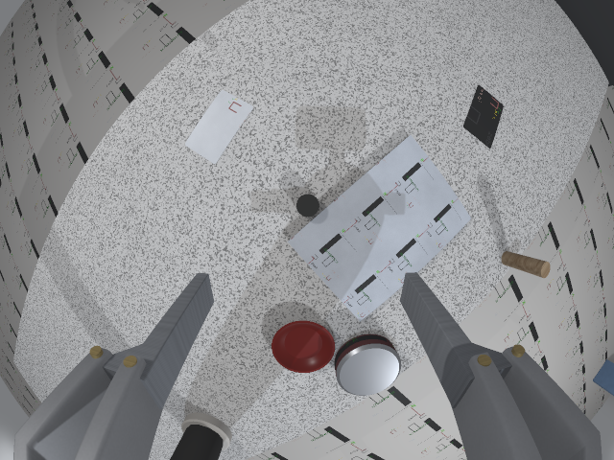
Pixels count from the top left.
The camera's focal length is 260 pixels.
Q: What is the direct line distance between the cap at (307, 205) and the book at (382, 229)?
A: 9.2 cm
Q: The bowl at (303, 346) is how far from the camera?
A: 31.0 cm
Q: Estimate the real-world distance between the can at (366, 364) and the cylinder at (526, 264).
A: 24.4 cm
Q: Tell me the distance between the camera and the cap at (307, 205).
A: 27.5 cm
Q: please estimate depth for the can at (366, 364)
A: 28.0 cm
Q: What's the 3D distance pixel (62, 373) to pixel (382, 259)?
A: 72.6 cm
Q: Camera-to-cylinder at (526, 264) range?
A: 24.7 cm
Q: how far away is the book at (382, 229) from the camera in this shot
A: 29.0 cm
